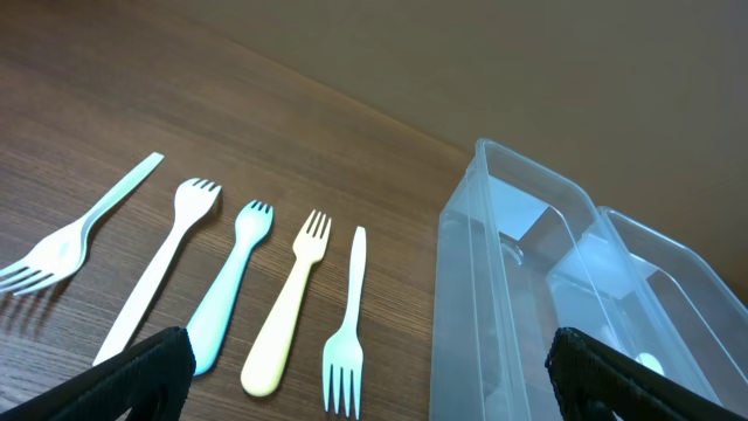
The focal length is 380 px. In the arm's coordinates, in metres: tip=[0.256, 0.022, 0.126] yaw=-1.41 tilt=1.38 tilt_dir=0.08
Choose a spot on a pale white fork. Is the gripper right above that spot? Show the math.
Pale white fork: pixel (53, 261)
Going straight down, the gripper lands: below the image
Gap right in the image ≈ -0.139 m
Gap up in the image ≈ 0.097 m
Image right, in the arm's axes = (cos(yaw), sin(yaw)) = (cos(-1.41), sin(-1.41)) = (0.160, -0.987)
Image up, in the arm's axes = (-sin(yaw), cos(yaw)) = (0.987, 0.160)
Move = gap right × image right + gap up × image up = -0.139 × (0.160, -0.987) + 0.097 × (0.987, 0.160) = (0.073, 0.153) m
Target = tip + move = (0.256, 0.022) + (0.073, 0.153) = (0.329, 0.175) m
Distance to move = √(0.073² + 0.153²) = 0.170 m
Lined up (within 0.02 m)? 0.170 ≥ 0.02, so no
